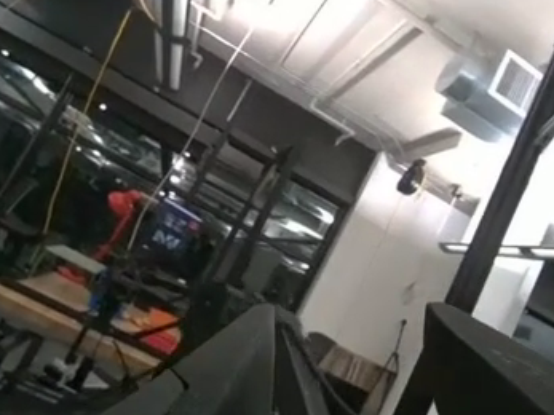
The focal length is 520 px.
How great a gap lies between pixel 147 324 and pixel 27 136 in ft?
9.66

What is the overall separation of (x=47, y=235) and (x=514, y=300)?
4131mm

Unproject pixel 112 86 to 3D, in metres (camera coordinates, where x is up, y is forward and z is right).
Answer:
(1.053, 4.668, -1.434)

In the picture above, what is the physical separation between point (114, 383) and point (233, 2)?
290.0 cm

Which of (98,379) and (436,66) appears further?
(436,66)

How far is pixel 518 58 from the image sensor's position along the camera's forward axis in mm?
2998

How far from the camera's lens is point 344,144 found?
17.001ft

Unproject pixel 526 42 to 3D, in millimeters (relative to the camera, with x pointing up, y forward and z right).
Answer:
(948, 2909, 1430)

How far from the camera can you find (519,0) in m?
2.66

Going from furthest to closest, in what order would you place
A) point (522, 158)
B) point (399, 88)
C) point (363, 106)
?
point (363, 106) → point (399, 88) → point (522, 158)

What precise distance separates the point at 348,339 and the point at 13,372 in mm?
2957

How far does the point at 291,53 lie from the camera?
174.45 inches

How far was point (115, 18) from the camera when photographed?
4.72 meters

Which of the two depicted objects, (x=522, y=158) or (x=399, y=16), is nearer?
(x=522, y=158)

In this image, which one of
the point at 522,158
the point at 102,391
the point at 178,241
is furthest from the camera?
the point at 178,241

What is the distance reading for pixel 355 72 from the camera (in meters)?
4.15

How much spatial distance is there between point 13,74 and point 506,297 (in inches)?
187.31

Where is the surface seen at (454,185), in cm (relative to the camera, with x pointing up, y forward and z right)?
(20.9, 497.8, 173.6)

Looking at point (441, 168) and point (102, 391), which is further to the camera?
point (441, 168)

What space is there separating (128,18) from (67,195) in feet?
5.47

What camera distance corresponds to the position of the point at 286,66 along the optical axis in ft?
15.30

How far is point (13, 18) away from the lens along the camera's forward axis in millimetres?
4543

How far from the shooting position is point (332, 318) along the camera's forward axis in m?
4.82
